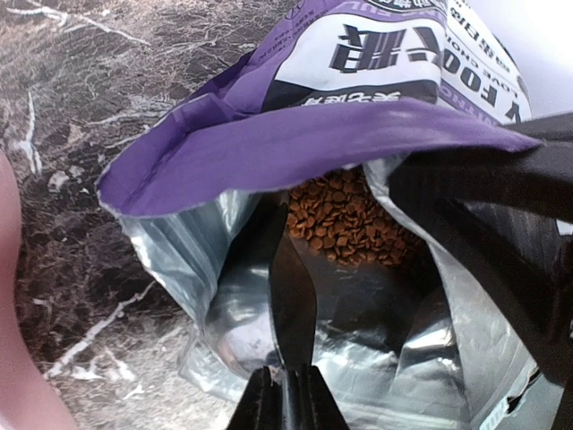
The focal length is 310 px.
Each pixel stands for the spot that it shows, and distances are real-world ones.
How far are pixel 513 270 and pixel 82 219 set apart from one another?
0.723ft

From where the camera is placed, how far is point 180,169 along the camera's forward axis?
0.068 meters

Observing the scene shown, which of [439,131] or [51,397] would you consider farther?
[51,397]

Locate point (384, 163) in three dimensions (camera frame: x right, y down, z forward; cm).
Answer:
(2.8, -1.4, 7.9)

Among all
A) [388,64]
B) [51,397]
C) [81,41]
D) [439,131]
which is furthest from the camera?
[81,41]

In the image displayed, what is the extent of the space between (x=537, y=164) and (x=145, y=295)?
7.96 inches

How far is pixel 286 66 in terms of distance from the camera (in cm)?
9.9

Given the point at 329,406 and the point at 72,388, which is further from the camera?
the point at 72,388

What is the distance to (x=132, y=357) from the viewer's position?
0.170 metres

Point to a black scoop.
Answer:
(288, 296)

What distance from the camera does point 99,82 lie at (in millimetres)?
193

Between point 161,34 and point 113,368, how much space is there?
26.0 cm

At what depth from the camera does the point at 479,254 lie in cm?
6.6

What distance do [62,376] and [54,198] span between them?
0.119 meters

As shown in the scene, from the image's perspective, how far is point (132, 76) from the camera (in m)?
0.204

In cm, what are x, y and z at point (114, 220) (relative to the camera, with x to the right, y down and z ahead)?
(-10.8, 0.3, 18.3)

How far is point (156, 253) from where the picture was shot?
0.251 feet

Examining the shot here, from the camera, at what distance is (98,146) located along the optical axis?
0.186m

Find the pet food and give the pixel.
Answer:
(349, 220)
